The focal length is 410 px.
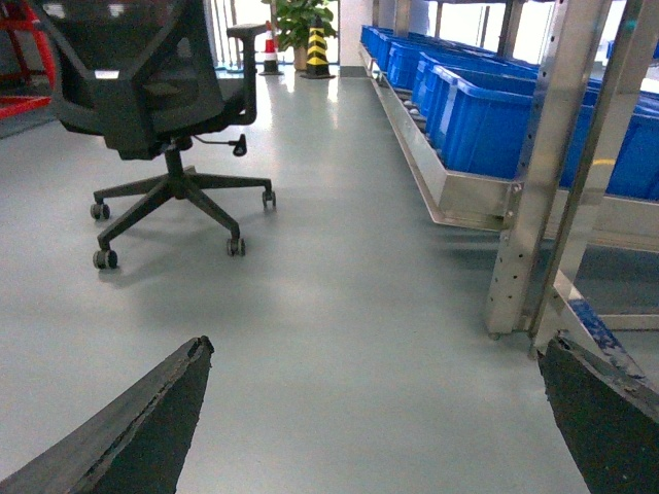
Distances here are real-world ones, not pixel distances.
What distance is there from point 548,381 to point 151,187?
1498mm

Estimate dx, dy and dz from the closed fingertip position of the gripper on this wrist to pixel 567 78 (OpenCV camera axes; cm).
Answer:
(35.3, -30.2, 54.2)

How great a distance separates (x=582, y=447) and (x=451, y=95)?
0.90 m

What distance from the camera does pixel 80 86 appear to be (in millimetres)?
1091

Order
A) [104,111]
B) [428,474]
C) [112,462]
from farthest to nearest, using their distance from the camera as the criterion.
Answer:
[104,111] > [428,474] > [112,462]

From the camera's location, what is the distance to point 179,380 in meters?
0.09

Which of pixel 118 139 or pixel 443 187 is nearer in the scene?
pixel 443 187

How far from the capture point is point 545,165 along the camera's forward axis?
0.72m

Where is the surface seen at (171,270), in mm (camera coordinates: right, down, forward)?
(-478, 40, 1192)

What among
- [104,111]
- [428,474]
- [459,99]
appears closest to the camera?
[428,474]

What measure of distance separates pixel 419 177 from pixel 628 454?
969 mm

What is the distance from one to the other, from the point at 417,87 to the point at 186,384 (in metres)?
1.46

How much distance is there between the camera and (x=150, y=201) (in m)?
1.30

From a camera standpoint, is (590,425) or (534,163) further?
(534,163)

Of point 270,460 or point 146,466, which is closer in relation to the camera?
point 146,466

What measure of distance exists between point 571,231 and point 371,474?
543mm

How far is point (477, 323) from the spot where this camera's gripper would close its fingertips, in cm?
96.1

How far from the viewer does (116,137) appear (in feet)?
3.43

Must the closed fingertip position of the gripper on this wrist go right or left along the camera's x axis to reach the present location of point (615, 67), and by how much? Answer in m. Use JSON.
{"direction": "right", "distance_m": 0.397}

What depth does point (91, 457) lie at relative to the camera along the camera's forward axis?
0.07 metres

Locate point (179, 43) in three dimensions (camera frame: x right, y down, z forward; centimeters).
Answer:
(-39.3, -53.4, 102.8)

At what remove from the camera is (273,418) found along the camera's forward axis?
2.503 ft

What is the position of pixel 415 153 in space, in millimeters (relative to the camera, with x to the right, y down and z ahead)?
(201, -263, 1057)

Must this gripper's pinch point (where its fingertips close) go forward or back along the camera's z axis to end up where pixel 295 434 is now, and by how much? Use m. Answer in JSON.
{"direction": "forward", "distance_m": 0.635}

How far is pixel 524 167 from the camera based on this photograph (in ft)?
2.41

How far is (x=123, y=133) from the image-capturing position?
1.04 metres

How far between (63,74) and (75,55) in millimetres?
143
